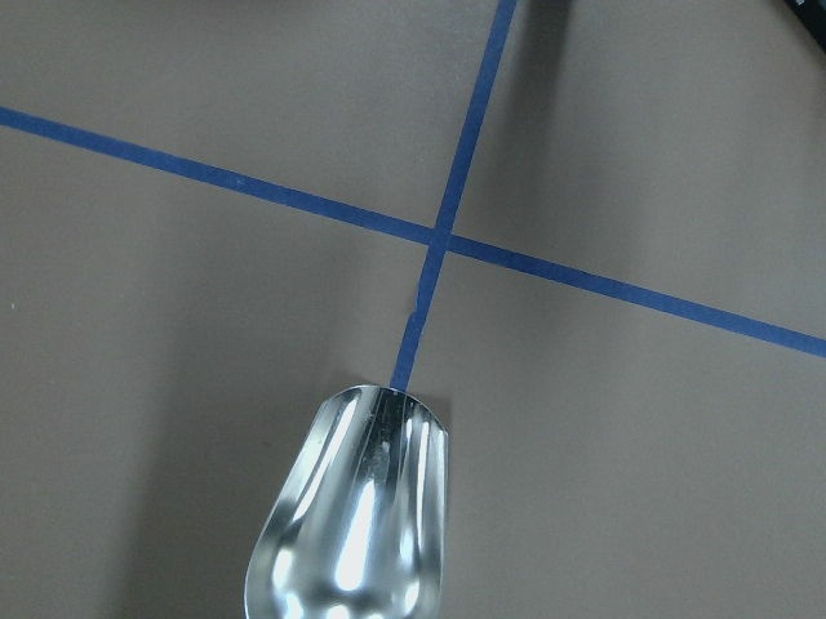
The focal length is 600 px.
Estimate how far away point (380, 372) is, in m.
0.336
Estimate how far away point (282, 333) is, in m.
0.335
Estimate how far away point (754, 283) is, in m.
0.342
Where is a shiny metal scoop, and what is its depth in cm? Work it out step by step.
Position in the image: (349, 548)
Opposite edges: (276, 501), (444, 505)
Span in the image = sqrt((444 - 276)**2 + (505 - 501)**2) = 168 px
Actual span ~ 8.8 cm
Distance from the camera = focal length * actual span / span in the image = 600 * 8.8 / 168 = 31.4 cm
